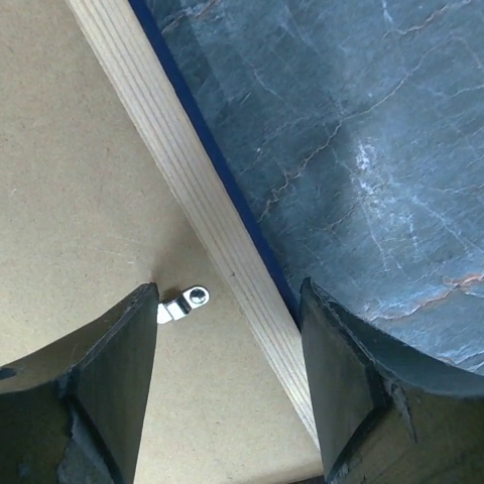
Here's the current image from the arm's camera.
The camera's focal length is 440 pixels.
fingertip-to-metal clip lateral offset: left by 2.0 cm
